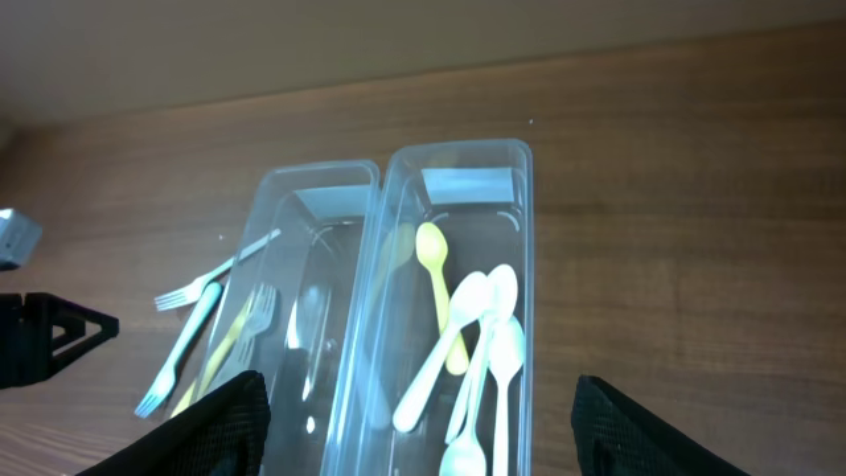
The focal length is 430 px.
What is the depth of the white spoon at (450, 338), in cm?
38.4
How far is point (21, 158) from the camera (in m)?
0.783
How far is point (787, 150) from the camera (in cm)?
41.3
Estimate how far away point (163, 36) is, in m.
0.596
